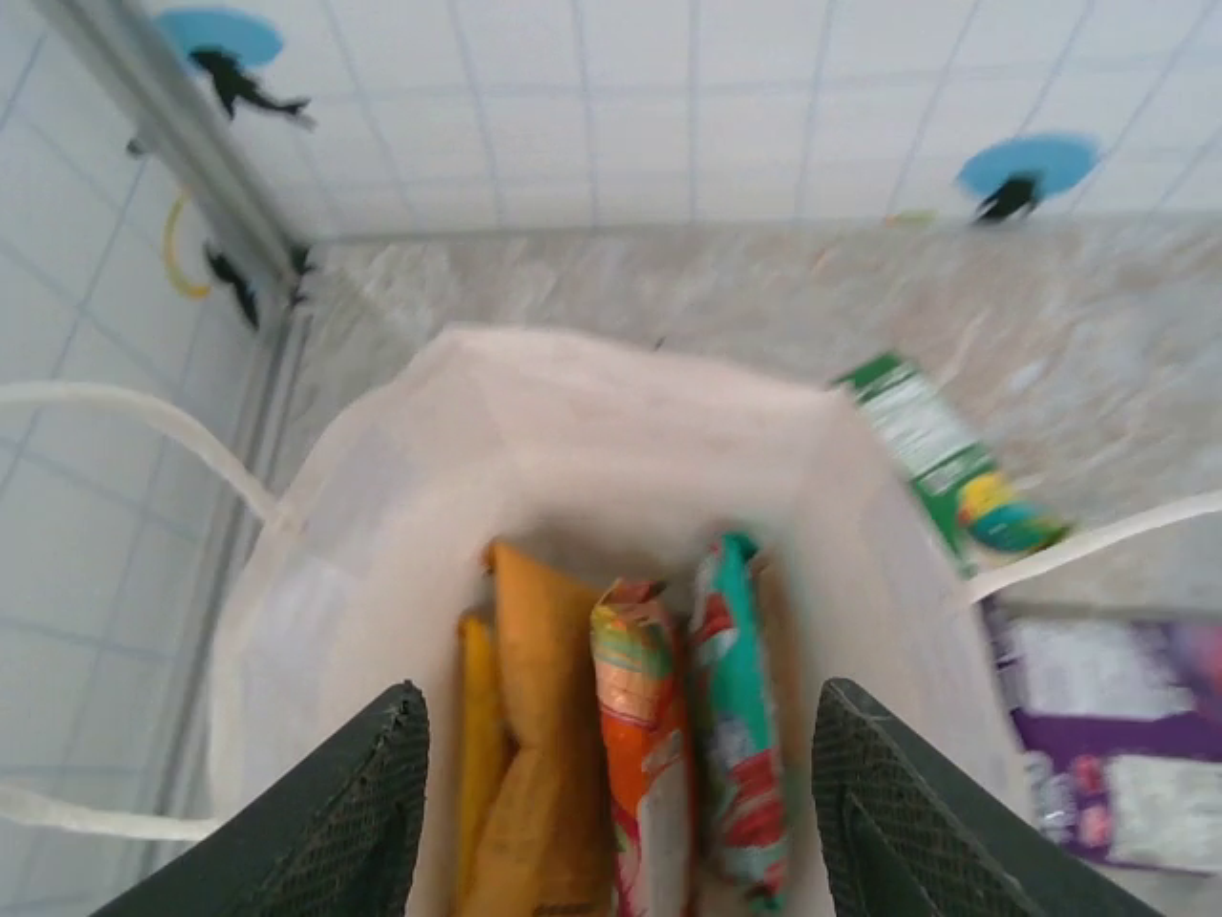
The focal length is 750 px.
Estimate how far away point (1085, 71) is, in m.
0.45
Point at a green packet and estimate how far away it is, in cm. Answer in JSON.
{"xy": [990, 526], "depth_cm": 41.4}
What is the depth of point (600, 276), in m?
0.55
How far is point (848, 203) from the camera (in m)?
0.56
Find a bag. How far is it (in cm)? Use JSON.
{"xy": [587, 447], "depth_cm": 26.6}
